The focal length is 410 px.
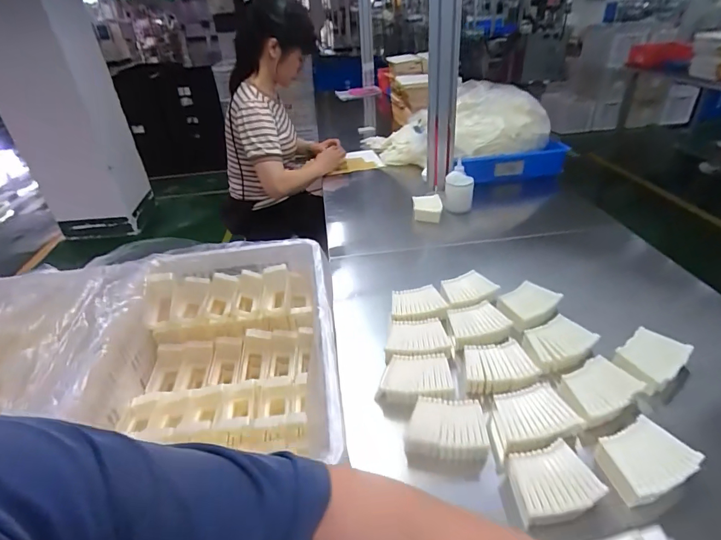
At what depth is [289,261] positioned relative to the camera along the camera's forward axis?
876mm

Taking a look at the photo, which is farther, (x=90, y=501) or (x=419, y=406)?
(x=419, y=406)

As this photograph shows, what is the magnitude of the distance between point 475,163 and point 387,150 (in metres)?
0.52

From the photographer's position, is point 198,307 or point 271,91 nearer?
point 198,307

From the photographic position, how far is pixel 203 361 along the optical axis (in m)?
0.82

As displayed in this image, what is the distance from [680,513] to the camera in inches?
69.64

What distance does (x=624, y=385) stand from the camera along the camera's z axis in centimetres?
62.8

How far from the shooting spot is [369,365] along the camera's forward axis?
155.3 cm

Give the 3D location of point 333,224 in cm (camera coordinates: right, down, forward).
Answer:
(-12.0, -20.5, 186.5)

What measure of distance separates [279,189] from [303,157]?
24.8 cm

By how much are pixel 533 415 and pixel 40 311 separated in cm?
88.3

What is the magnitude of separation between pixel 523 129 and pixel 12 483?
4.744 feet

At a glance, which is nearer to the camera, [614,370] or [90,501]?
[90,501]

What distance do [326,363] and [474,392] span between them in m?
0.27

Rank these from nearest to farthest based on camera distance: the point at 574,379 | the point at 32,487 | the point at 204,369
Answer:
the point at 32,487 < the point at 574,379 < the point at 204,369

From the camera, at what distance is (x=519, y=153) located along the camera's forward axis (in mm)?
1405

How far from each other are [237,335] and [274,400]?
165mm

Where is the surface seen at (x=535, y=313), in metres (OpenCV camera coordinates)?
(0.337, 0.085, 0.793)

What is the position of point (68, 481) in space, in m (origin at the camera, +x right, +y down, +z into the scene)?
(-0.136, 0.098, 0.191)

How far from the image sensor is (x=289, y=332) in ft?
2.66

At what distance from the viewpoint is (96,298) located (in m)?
0.68

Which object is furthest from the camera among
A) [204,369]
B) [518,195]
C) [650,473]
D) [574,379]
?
[518,195]

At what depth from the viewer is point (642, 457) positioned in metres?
0.53
